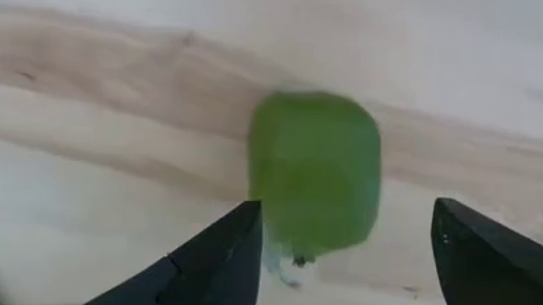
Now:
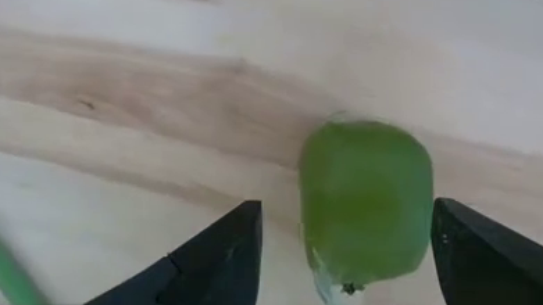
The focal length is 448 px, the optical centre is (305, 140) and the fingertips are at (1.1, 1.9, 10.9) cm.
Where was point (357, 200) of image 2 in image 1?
[305, 170]
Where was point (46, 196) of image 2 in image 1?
out of view
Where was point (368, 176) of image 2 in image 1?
[317, 146]
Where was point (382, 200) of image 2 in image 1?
[333, 172]
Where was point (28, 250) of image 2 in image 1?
out of view
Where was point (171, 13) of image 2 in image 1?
out of view
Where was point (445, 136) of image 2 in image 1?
[397, 108]
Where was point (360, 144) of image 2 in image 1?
[310, 116]
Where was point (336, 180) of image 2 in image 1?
[286, 153]
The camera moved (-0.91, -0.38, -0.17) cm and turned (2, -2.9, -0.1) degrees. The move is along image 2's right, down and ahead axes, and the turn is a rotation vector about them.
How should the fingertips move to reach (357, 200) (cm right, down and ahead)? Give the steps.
In image 1: (305, 170)
Lens distortion: small
Without the rotation = (305, 170) rotated by (-2, 2.9, 0.1) degrees = (328, 186)
Disparity in x = 328 - 357 = -29 px
Pixels from centre = 328 - 305 = 23 px
Depth = (focal length * move right - pixels from centre * move ahead) / disparity = (448 * (-0.91) - 23 * (-0.17)) / (-29) = (-407.68 - (-3.91)) / (-29) = -403.77 / (-29) = 13.9 cm
Right of the camera = (x - centre x) * depth / focal length = (357 - 305) * 13.9 / 448 = 1.6 cm
Down from the camera = (y - centre y) * depth / focal length = (200 - 140) * 13.9 / 448 = 1.9 cm
Offset = (right, down, depth) - fingertips = (1.6, 1.9, 13.9) - (1.1, 1.9, 10.9) = (0.5, 0.0, 3.0) cm
Is that point where the fingertips would close? no
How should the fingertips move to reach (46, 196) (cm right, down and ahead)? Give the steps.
In image 1: out of view, so can't triangulate
Depth by eye ≈ 15.0 cm
Right of the camera = (x - centre x) * depth / focal length = (46 - 305) * 15.0 / 448 = -8.7 cm
Down from the camera = (y - centre y) * depth / focal length = (196 - 140) * 15.0 / 448 = 1.9 cm
Offset = (right, down, depth) - fingertips = (-8.7, 1.9, 15.0) - (1.1, 1.9, 10.9) = (-9.8, 0.0, 4.1) cm
Is that point where the fingertips would close? no
